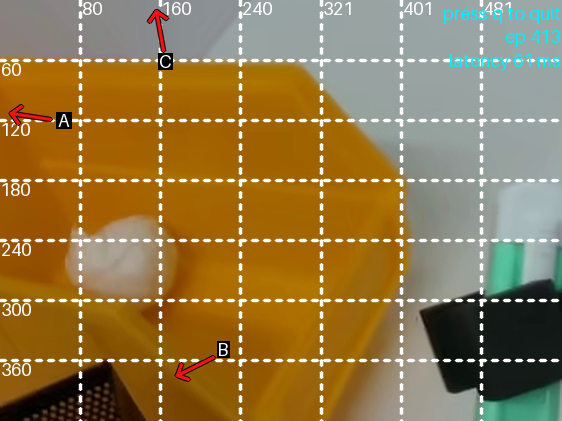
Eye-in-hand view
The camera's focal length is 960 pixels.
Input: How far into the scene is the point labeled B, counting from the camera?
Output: 0.321 m
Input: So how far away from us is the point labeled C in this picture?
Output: 0.631 m
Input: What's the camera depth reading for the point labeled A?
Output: 0.493 m
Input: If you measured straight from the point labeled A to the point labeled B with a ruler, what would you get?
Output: 0.227 m
